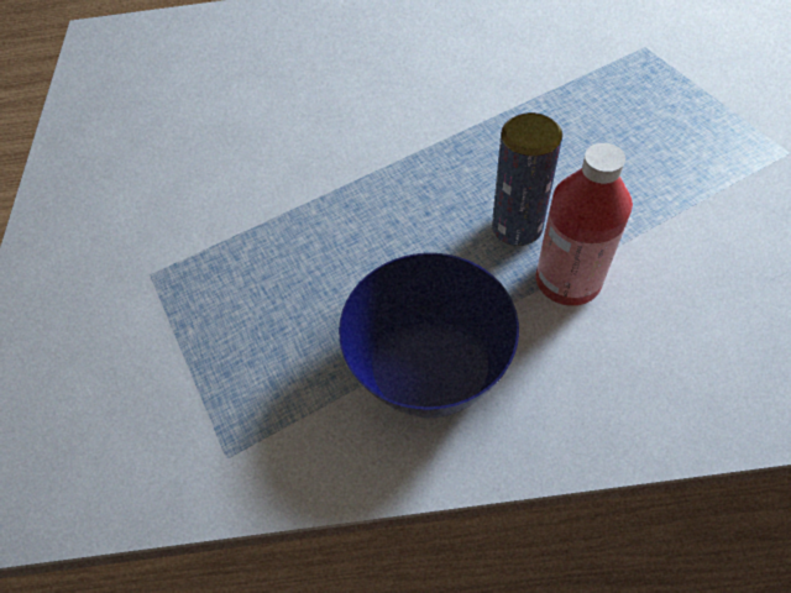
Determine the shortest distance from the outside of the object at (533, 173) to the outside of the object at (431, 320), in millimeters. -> 80 millimeters
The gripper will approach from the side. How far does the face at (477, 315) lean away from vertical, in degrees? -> 19 degrees
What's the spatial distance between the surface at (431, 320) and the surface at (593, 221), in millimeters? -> 178 millimeters
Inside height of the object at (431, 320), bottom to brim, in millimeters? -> 67 millimeters
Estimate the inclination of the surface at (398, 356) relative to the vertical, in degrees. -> 90 degrees
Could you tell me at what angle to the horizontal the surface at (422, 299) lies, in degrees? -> 71 degrees
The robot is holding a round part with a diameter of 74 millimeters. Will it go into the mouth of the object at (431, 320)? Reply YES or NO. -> YES
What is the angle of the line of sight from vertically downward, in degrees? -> 33 degrees
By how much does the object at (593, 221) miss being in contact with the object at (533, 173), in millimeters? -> 20 millimeters
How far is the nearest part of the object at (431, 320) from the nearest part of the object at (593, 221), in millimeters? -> 58 millimeters
